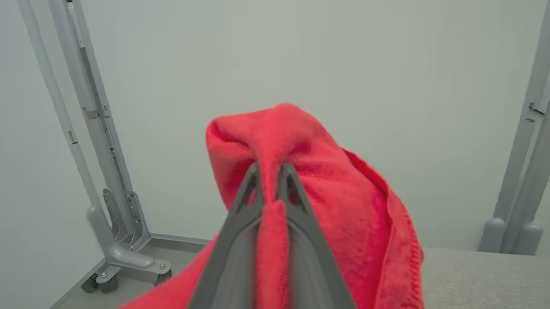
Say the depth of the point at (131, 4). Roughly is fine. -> 63 cm
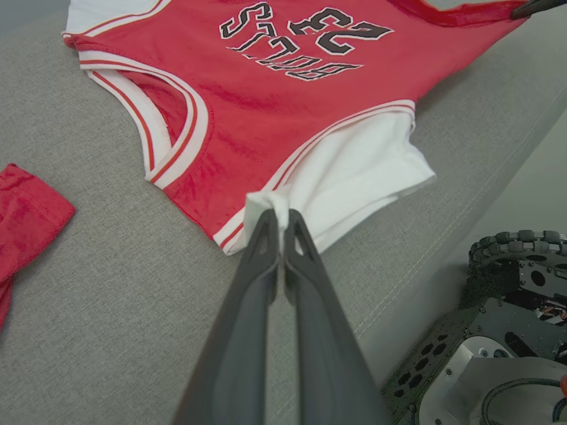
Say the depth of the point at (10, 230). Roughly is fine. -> 18 cm
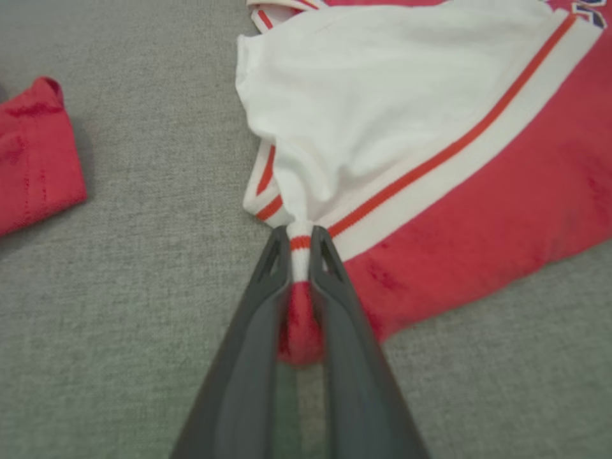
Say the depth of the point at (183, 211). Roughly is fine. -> 11 cm
